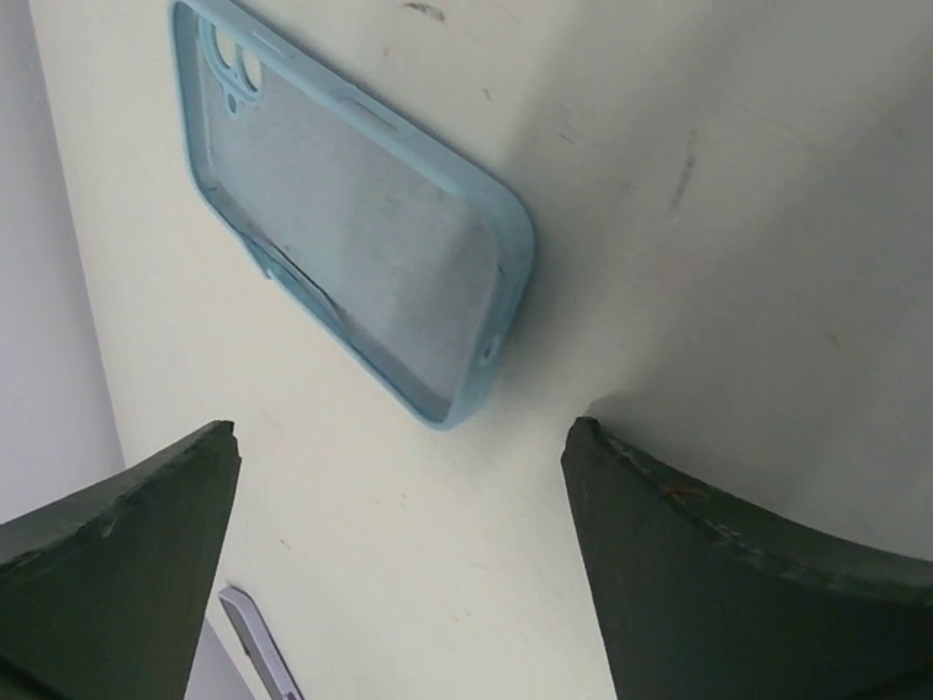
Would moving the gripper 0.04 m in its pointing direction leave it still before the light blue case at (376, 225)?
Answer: yes
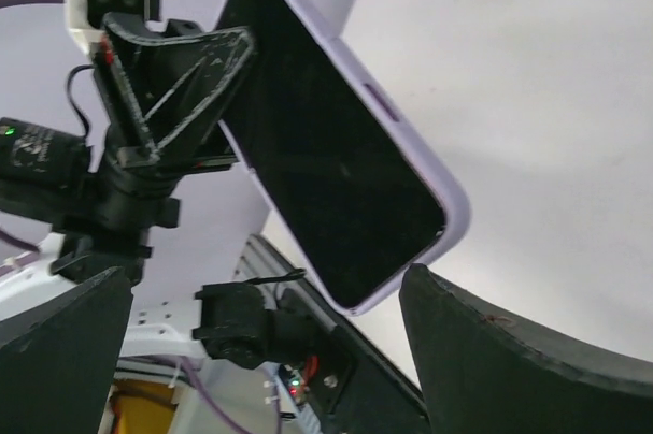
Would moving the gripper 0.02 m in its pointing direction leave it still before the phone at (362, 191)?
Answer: yes
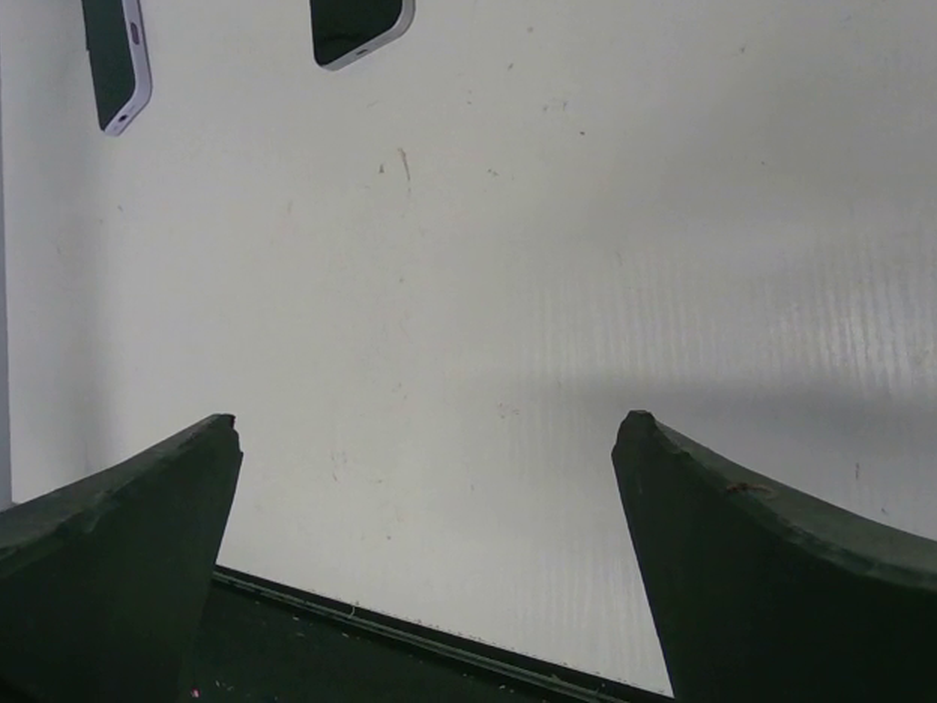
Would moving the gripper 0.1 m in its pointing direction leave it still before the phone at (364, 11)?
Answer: yes
